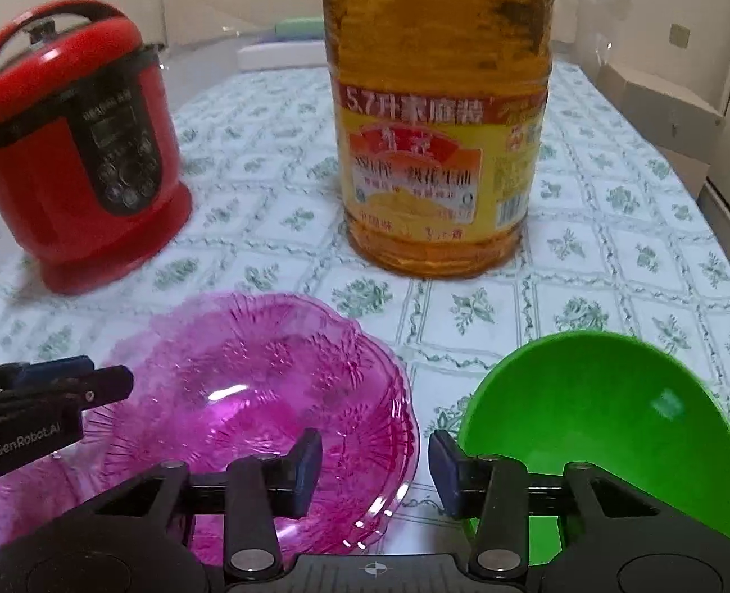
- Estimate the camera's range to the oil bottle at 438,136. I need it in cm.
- 25.6 cm from the camera.
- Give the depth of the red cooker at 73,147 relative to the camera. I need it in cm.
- Around 26.6 cm.
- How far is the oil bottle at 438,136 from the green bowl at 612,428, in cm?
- Roughly 20.7 cm in a straight line.
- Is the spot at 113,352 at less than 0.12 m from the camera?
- nope
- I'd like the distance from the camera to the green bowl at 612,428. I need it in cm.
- The green bowl at 612,428 sits about 19.7 cm away.
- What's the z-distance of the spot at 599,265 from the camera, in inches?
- It's 13.1 in away.
